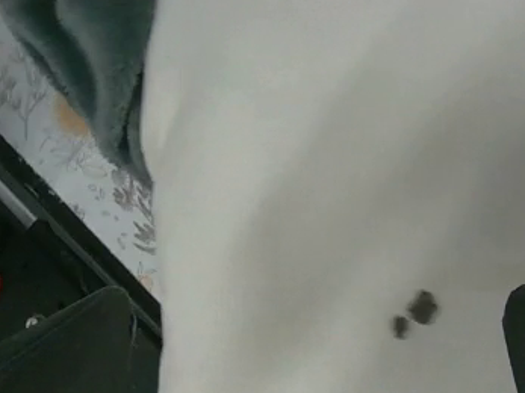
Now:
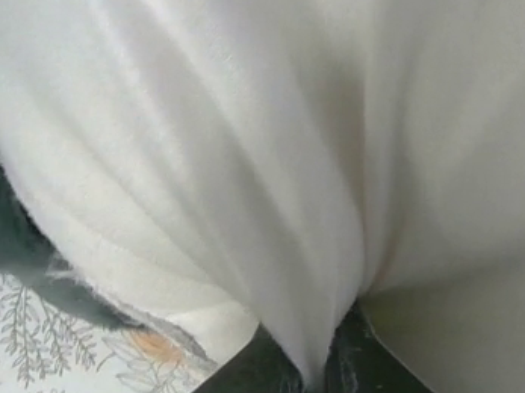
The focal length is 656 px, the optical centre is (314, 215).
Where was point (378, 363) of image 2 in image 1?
on the gripper
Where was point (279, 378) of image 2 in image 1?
on the gripper
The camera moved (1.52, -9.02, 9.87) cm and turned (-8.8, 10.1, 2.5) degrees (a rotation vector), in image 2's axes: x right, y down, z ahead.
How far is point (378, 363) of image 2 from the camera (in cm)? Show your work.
Same point in image 1: it moves with the camera, so can't triangulate
Depth by eye ≈ 9.6 cm
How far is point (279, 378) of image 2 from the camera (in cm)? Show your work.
Same point in image 1: it moves with the camera, so can't triangulate
Depth by eye ≈ 9.0 cm
